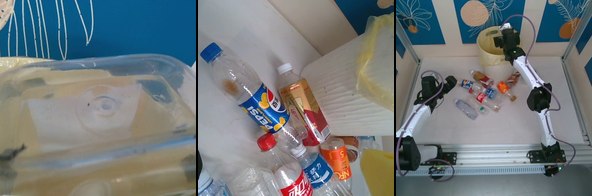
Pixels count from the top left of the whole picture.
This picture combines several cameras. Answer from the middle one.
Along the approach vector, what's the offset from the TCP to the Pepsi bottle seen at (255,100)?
15.3 cm.

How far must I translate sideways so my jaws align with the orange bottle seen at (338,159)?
Right 13.7 cm.

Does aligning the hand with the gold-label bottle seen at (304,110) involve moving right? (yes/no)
Yes.

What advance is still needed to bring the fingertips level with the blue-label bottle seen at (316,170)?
14.7 cm.

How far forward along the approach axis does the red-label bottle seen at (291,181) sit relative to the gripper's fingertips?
10.4 cm.

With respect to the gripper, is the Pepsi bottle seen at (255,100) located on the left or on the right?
Left.

